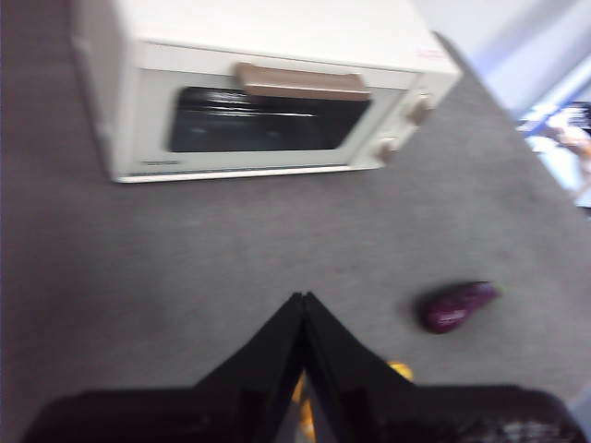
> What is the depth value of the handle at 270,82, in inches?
About 13.9 inches.
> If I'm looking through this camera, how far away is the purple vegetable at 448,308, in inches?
About 19.9 inches.
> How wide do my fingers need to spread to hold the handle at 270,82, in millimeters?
About 25 millimeters.
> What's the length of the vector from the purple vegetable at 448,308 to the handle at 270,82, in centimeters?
About 33.7 centimeters.
